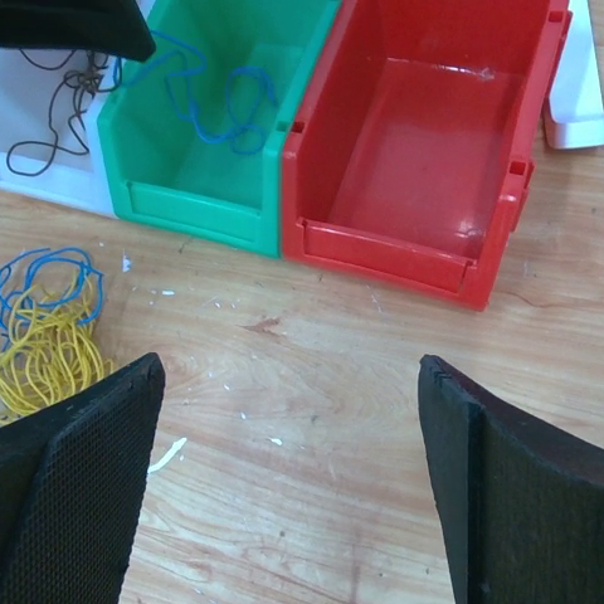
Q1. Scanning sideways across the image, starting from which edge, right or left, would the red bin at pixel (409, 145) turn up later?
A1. Left

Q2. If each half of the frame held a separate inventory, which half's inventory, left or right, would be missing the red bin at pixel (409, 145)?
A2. Left

